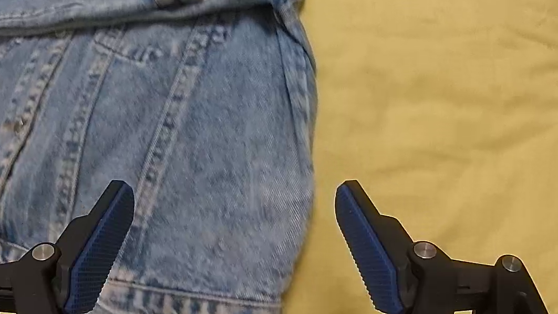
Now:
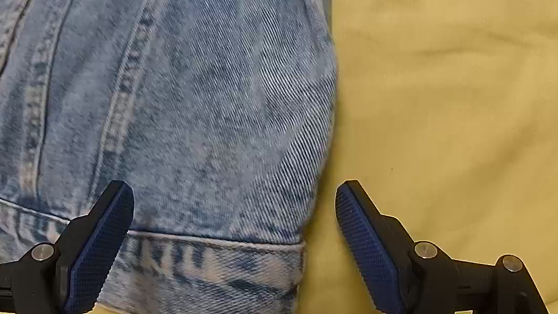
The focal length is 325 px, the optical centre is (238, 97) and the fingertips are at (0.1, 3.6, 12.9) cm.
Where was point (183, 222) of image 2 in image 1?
[199, 285]
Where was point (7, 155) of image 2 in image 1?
[35, 213]
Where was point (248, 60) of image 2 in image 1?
[249, 171]
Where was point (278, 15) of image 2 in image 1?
[275, 141]
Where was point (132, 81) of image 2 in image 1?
[157, 174]
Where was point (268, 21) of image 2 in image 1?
[267, 144]
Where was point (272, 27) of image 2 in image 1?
[270, 150]
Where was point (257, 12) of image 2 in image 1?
[259, 135]
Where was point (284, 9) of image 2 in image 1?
[280, 135]
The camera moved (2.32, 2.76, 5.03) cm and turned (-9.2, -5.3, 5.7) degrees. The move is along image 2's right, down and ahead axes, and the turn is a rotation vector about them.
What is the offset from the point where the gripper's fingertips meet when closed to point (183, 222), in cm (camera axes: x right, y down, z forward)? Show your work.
Same point in image 1: (199, 285)
Lens distortion: large, but it mostly cancels out here
Without the rotation = (199, 285) rotated by (9.2, 5.3, -5.7) degrees = (246, 221)
Shift in x = 246 − 183 = 63 px
Pixels from centre = 246 − 238 = 8 px
Depth = (focal length × move right − pixels from centre × move ahead) ÷ shift = (325 × 2.32 − 8 × 5.03) ÷ 63 = (754 − 40.24) ÷ 63 = 713.76 ÷ 63 = 11.3 cm
Right of the camera ≈ -2.0 cm
Down from the camera ≈ 4.6 cm
From the fingertips = (right, down, depth) − fingertips = (-2.0, 4.6, 11.3) − (0.1, 3.6, 12.9) = (-2.1, 1.0, -1.6) cm
Is that point where the fingertips would close? maybe
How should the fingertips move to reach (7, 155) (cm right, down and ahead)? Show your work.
Same point in image 1: (35, 213)
Lens distortion: too large to triangulate
Depth by eye ≈ 15.4 cm
Right of the camera ≈ -13.6 cm
Down from the camera ≈ 3.4 cm
From the fingertips = (right, down, depth) − fingertips = (-13.6, 3.4, 15.4) − (0.1, 3.6, 12.9) = (-13.7, -0.2, 2.5) cm
Is that point where the fingertips would close? no
